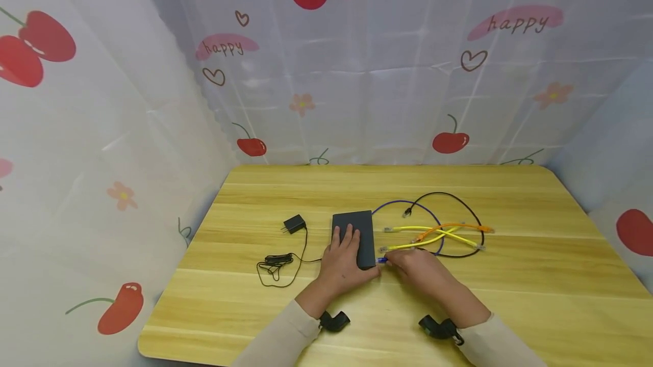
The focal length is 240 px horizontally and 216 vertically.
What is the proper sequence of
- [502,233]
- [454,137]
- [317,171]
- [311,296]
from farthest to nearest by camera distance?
[317,171] > [454,137] > [502,233] > [311,296]

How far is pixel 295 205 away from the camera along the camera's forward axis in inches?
27.70

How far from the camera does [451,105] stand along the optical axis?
61.7 cm

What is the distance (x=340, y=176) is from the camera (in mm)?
776

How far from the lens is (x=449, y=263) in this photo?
1.778 ft

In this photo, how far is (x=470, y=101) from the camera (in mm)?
601

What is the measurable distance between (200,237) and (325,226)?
0.337 m

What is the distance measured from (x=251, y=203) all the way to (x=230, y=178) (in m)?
0.156

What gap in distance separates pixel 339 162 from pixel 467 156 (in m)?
0.386

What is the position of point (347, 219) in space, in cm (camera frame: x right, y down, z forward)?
(5.9, 10.0, 61.5)

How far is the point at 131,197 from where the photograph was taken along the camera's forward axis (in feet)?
1.626

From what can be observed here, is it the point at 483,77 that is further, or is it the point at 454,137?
the point at 454,137

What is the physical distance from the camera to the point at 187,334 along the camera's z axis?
0.494m

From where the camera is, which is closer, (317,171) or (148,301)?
(148,301)

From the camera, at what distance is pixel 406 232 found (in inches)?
23.61

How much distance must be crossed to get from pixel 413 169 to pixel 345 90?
345 mm

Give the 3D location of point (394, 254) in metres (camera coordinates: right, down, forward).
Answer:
(0.141, 0.158, 0.490)

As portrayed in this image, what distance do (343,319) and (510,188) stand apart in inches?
22.98

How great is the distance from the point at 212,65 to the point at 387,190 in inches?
23.00

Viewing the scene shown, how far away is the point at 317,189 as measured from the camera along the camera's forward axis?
2.429 ft

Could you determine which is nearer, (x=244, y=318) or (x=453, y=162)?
(x=244, y=318)

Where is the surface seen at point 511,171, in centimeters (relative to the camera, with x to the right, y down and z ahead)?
(54.6, -3.9, 70.8)

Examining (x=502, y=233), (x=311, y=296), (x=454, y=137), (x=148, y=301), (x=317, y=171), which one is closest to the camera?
(x=311, y=296)
